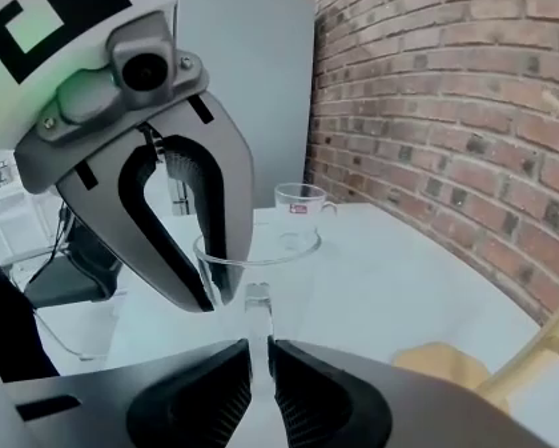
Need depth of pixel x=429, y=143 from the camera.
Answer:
I'd estimate 40.8 cm.
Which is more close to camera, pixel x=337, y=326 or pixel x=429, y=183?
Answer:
Pixel x=337, y=326 is in front.
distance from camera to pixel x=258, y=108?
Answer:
67.9 cm, roughly.
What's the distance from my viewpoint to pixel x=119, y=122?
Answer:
Somewhere near 8.9 cm.
